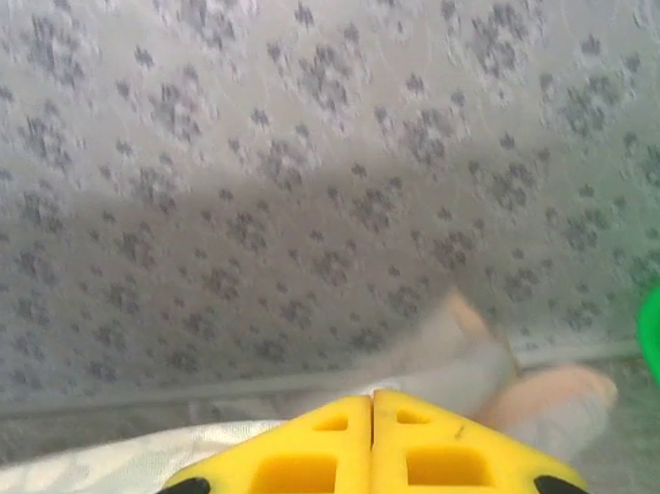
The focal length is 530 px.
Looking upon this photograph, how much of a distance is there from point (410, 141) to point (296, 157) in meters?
0.090

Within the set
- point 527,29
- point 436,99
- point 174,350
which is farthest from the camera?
point 174,350

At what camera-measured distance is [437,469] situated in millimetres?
73

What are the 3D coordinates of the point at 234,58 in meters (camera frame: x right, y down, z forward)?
(-0.064, -0.127, 0.354)

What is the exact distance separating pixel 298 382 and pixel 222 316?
12.6 cm

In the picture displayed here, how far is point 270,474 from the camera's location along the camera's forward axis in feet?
0.241

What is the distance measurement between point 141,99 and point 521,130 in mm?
278

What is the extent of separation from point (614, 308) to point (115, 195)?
48.7cm

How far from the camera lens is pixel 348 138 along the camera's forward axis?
15.50 inches

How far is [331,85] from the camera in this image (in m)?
0.362

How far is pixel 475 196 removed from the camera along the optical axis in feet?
1.395

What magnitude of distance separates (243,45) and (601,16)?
8.98 inches

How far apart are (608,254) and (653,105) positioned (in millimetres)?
157

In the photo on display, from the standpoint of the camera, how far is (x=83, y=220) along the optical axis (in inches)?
19.20

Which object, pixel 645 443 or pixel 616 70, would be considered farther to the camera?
pixel 645 443

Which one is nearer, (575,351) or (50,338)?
(575,351)

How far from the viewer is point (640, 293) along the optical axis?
0.497 metres

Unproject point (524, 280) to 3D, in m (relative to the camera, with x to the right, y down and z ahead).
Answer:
(0.187, 0.032, 0.498)

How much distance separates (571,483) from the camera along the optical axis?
0.061 meters

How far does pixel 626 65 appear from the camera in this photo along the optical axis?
1.077ft

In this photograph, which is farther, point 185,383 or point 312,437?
point 185,383

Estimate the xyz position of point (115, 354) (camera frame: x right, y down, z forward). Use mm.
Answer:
(-258, 129, 660)

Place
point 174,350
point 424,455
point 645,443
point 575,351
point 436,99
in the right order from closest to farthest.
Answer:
point 424,455, point 436,99, point 645,443, point 575,351, point 174,350
